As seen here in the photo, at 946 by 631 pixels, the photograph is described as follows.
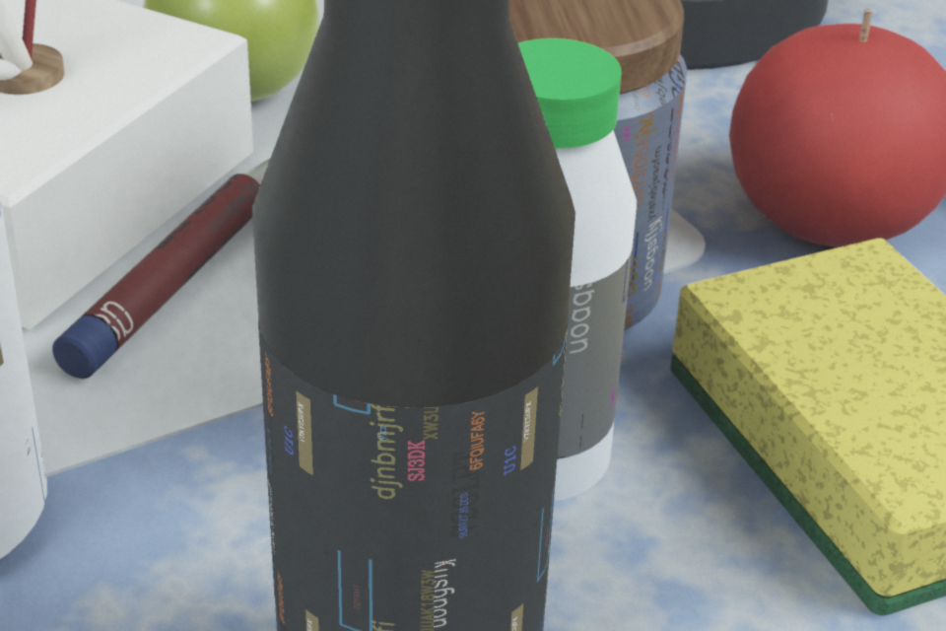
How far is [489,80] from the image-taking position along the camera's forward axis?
28.2cm

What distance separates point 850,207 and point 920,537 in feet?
0.46

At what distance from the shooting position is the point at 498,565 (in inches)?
13.15

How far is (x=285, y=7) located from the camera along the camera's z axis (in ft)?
1.92

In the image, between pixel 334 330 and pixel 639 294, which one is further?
pixel 639 294

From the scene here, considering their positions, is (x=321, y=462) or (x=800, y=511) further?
(x=800, y=511)

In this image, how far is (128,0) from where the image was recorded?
26.78 inches

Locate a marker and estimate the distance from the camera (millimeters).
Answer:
[158, 276], 505 millimeters

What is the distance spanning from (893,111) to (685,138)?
111mm

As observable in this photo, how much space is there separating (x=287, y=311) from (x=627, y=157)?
183 mm

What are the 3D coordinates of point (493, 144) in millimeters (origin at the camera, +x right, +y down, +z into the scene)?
(3, -29, 285)

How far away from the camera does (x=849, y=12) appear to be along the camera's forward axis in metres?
0.69

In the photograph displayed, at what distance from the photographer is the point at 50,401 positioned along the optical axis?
1.565ft

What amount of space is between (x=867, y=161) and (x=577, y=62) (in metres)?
0.15

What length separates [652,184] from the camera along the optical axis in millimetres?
476

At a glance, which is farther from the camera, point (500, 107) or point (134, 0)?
point (134, 0)

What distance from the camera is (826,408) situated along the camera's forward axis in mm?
437

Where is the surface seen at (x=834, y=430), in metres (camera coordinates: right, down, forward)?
(0.092, 0.029, 0.430)
